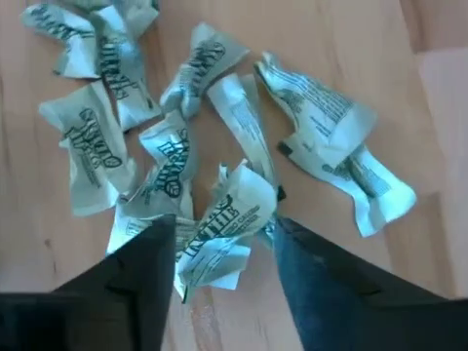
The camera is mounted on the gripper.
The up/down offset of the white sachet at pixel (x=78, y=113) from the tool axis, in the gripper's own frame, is 0.034 metres up.
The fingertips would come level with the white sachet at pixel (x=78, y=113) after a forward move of 0.048 metres.
